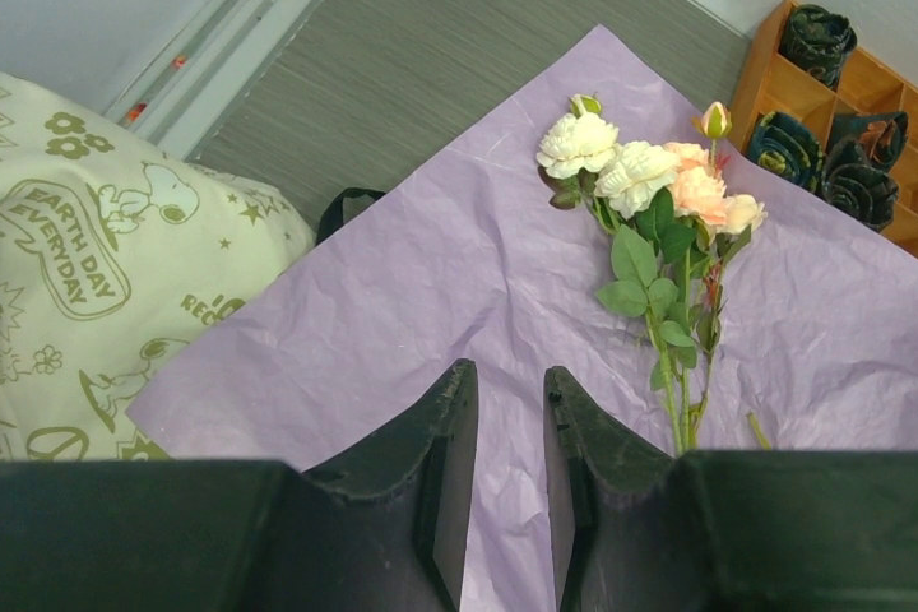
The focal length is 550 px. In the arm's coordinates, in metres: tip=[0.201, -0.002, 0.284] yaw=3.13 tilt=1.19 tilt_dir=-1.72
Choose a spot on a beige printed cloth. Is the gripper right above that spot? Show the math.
Beige printed cloth: at (131, 241)
Going straight down, the gripper lands at: (386, 439)
Gap right in the image ~ -0.145 m
Gap up in the image ~ 0.086 m
Image right, in the arm's axes = (cos(yaw), sin(yaw)) = (cos(3.13), sin(3.13)) = (-1.000, 0.012)
Image up, in the arm's axes = (-sin(yaw), cos(yaw)) = (-0.012, -1.000)
Move = gap right * image right + gap up * image up = -0.145 * (-1.000, 0.012) + 0.086 * (-0.012, -1.000) = (0.144, -0.088) m
Goal = tip + move = (0.201, -0.002) + (0.144, -0.088) = (0.345, -0.090) m
Length of the move = sqrt(0.144**2 + (-0.088)**2) = 0.169 m
Lined up (within 0.02 m)? 0.169 >= 0.02, so no
